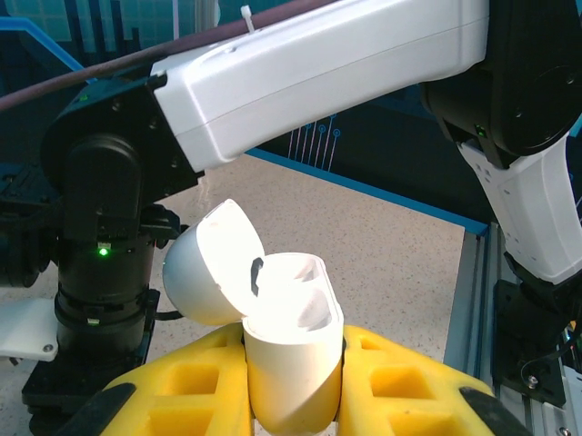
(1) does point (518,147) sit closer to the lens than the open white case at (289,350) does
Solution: no
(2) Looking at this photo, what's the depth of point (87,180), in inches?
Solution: roughly 6.4 inches
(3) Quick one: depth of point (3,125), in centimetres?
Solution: roughly 55.1 centimetres
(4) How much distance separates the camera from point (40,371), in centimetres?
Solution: roughly 22.8 centimetres
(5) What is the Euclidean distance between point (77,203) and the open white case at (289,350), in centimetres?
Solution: roughly 14.8 centimetres
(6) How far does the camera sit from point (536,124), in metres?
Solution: roughly 0.217 metres
